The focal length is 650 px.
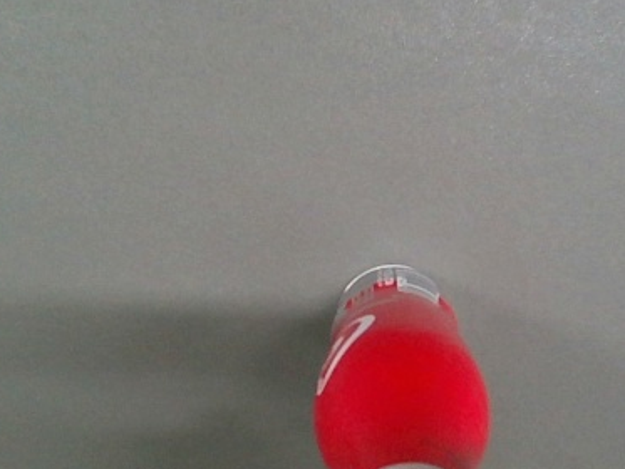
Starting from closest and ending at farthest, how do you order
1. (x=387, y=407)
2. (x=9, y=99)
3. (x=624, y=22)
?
(x=387, y=407) → (x=624, y=22) → (x=9, y=99)

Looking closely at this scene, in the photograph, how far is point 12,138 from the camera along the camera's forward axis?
11.28 inches

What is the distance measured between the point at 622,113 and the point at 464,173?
73 mm

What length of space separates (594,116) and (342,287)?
0.131 meters

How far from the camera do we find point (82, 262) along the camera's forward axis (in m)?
0.290

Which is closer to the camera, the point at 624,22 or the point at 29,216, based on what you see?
the point at 624,22

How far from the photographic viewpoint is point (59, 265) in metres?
0.291

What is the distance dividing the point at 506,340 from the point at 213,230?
0.453 ft

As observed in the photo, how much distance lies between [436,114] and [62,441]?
0.725ft

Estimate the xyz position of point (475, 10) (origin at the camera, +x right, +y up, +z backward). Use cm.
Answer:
(6.8, 9.3, -26.7)

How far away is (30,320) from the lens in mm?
295

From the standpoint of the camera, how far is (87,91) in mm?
282

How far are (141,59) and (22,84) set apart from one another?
5.1 centimetres

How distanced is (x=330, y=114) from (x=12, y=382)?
0.604ft

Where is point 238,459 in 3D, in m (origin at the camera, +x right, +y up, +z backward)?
(-0.033, -0.103, -0.295)

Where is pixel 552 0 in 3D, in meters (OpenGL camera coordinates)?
(0.099, 0.097, -0.263)

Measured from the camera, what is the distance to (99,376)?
29.5 cm

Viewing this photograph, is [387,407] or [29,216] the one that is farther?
[29,216]

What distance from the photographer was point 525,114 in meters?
0.270

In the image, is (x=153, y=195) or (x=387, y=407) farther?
(x=153, y=195)

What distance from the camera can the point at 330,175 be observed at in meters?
0.279

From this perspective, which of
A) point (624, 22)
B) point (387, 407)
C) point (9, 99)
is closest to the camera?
point (387, 407)

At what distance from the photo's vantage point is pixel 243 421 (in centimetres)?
29.3
